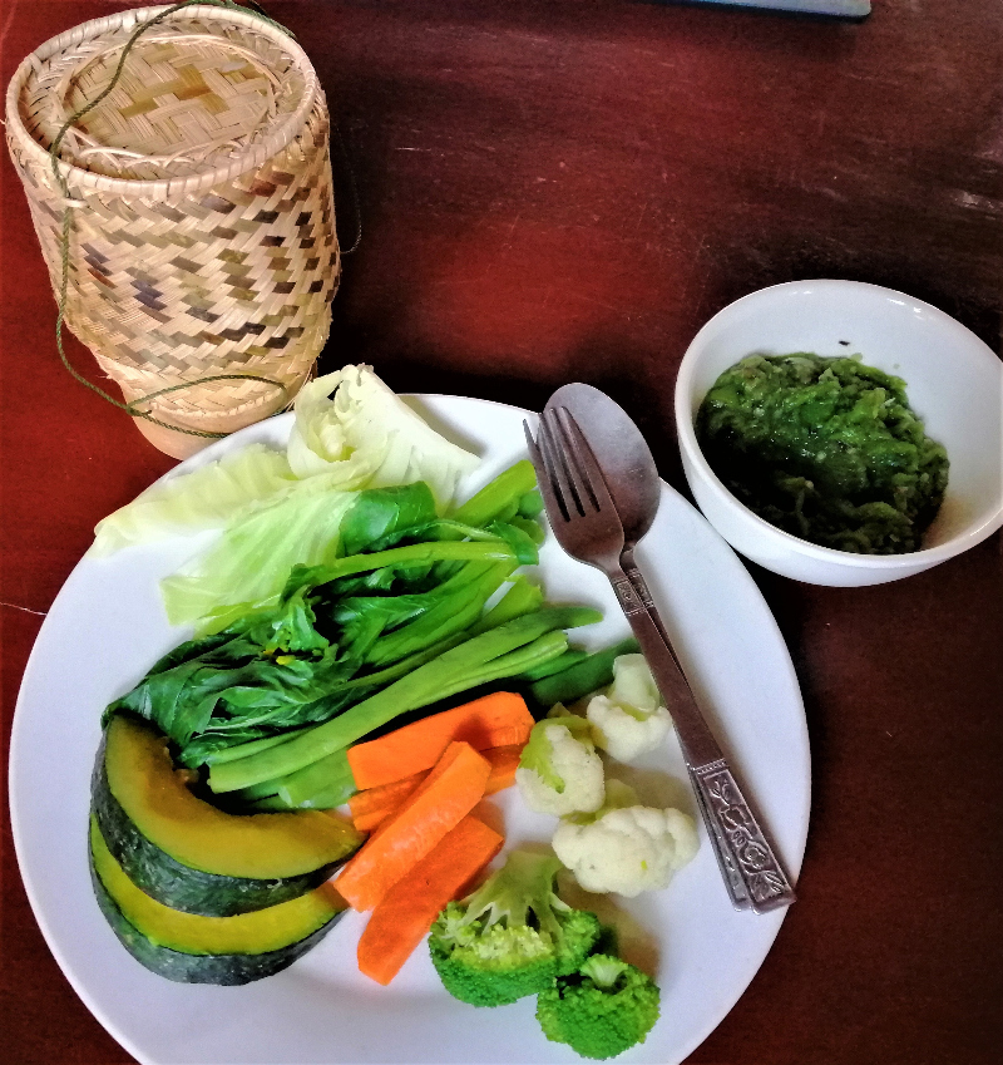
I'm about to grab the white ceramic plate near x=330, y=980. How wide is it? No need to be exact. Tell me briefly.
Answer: The estimated width of the white ceramic plate near x=330, y=980 is 0.26m.
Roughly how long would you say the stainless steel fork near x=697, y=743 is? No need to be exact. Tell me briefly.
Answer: The maximum extent of the stainless steel fork near x=697, y=743 is roughly 0.18m.
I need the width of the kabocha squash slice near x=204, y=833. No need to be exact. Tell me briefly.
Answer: In reality, the kabocha squash slice near x=204, y=833 is 0.03m wide.
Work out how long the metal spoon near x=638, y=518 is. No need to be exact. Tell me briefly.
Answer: In the real world, the longest dimension of the metal spoon near x=638, y=518 is about 0.20m.
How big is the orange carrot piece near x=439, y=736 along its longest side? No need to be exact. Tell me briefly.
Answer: From one end to the other, the orange carrot piece near x=439, y=736 is roughly 0.06m.
